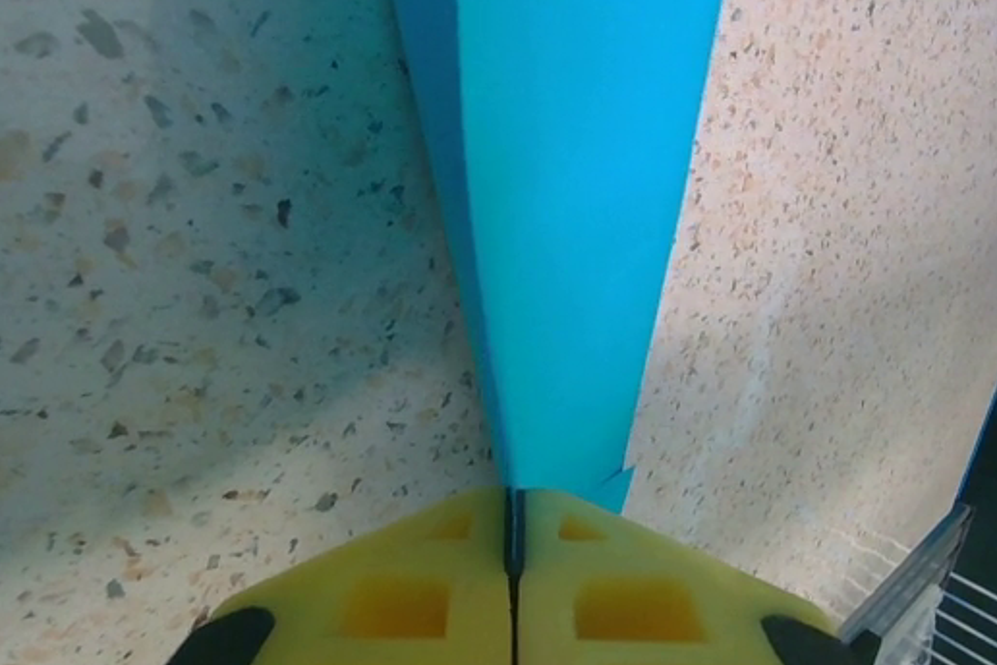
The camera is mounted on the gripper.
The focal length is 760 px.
relative position of the creased teal paper sheet @ (559,93) wrt fingertips in gripper coords
Measure in centimeters.

0.6 right; 4.2 up; 4.8 forward

